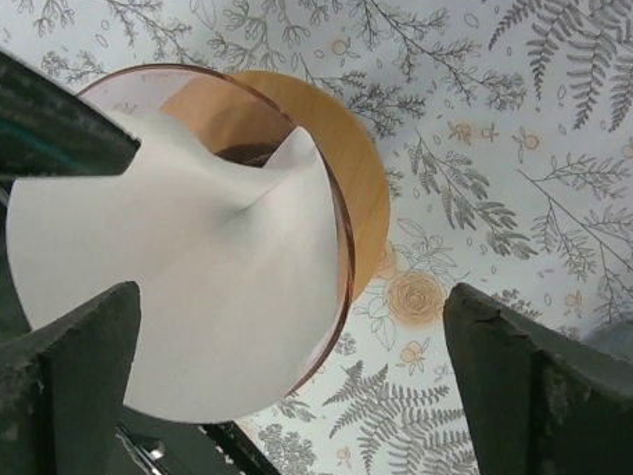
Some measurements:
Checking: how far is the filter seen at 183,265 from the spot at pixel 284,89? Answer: 3.6 in
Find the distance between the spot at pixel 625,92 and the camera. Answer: 12.8 in
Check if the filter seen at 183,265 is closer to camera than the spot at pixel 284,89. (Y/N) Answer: Y
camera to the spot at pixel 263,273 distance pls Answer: 6.3 in
